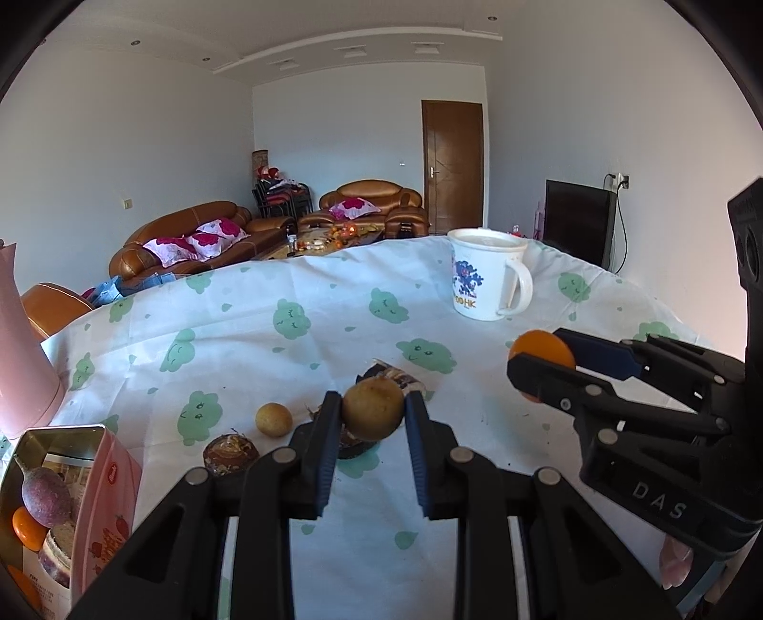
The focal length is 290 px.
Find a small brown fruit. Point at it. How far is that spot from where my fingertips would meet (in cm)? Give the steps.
Where the fingertips would meet: pixel (372, 402), depth ≈ 13.1 cm
Small brown fruit: pixel (372, 405), depth ≈ 10.7 cm
Ahead = object depth - fingertip depth = 10.7 - 13.1 = -2.4 cm
Right of the fingertips ≈ 0.0 cm
Down from the fingertips ≈ -0.5 cm
Total distance = √(ahead² + right² + down²) = √((-2.4)² + 0.0² + (-0.5)²) = 2.5 cm
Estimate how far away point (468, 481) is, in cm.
6.6
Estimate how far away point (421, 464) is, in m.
0.078
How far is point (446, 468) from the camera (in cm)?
7.5
